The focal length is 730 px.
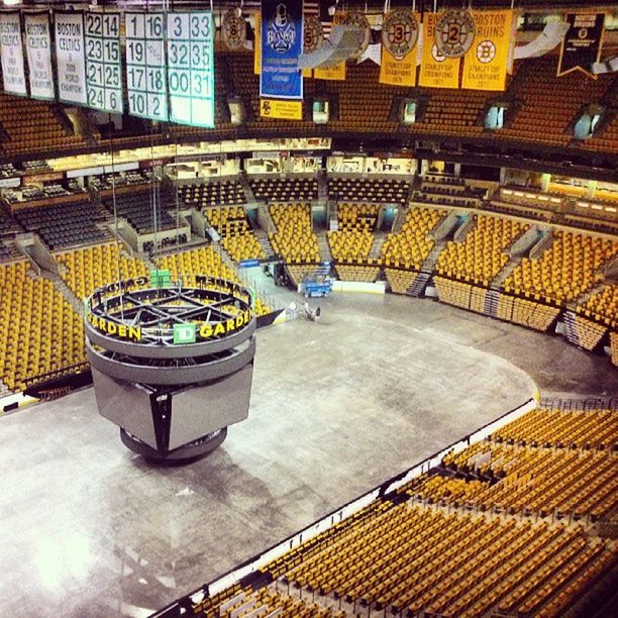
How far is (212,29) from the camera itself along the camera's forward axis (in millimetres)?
14461

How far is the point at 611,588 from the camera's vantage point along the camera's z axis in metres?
13.3

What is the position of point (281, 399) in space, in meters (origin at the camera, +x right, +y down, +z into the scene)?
(-0.96, 3.12, 25.22)

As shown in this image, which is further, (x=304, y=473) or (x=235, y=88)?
(x=235, y=88)

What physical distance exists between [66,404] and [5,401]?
193 cm

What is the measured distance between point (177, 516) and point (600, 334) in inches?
752

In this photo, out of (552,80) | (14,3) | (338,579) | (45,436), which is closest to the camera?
(338,579)

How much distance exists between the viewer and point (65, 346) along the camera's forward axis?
27.1 metres

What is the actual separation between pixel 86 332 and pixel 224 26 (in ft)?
36.9

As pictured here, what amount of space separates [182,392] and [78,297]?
40.9 ft

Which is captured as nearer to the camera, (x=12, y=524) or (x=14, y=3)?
(x=12, y=524)

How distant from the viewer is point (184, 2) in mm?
30938

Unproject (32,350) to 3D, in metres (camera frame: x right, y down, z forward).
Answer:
(-9.94, 1.51, 26.30)

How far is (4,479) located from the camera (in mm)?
20516

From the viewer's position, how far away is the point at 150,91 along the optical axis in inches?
634

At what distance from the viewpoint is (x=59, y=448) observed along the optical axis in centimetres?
2211

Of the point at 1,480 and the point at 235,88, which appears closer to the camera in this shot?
the point at 1,480

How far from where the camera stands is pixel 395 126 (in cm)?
3875

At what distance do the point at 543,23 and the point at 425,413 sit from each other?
20.3 meters

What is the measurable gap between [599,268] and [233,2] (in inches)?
779

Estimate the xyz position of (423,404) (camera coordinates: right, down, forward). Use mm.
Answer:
(3925, 3268, 25016)

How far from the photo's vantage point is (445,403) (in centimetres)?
2509

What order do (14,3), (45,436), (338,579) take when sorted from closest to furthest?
(338,579) < (45,436) < (14,3)
